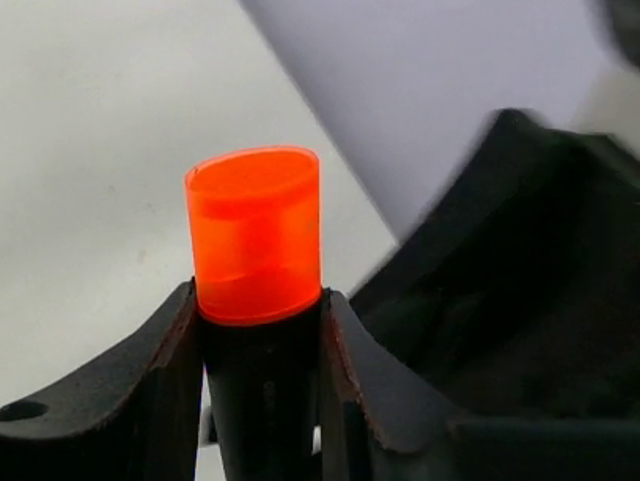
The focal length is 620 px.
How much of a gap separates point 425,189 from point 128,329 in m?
0.425

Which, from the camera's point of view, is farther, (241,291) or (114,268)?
(114,268)

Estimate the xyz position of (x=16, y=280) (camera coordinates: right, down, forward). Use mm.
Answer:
(-229, 30, 453)

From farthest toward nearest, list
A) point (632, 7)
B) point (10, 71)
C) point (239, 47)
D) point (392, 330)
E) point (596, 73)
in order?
point (239, 47) → point (596, 73) → point (10, 71) → point (392, 330) → point (632, 7)

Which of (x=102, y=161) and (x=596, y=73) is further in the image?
(x=596, y=73)

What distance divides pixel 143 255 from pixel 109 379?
18.11 inches

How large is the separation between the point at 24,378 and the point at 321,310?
1.257ft

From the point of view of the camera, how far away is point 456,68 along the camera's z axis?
0.683 m

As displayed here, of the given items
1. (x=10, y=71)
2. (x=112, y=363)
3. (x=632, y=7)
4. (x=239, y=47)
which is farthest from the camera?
(x=239, y=47)

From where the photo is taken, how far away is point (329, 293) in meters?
0.137

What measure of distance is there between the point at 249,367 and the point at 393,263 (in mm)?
60

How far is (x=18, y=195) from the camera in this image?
475 millimetres

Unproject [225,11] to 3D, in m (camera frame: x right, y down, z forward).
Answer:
(-0.110, -0.265, 0.702)

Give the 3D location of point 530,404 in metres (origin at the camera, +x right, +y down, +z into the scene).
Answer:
(0.049, 0.038, 0.146)

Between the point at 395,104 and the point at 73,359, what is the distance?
0.471m

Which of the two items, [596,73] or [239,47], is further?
[239,47]

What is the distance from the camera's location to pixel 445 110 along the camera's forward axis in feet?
2.343

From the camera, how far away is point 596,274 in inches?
5.80

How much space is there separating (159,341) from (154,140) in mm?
504

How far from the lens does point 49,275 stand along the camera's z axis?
1.544ft

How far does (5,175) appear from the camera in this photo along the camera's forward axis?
1.552 ft

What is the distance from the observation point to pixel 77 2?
0.572 m

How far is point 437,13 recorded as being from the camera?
66.5 cm
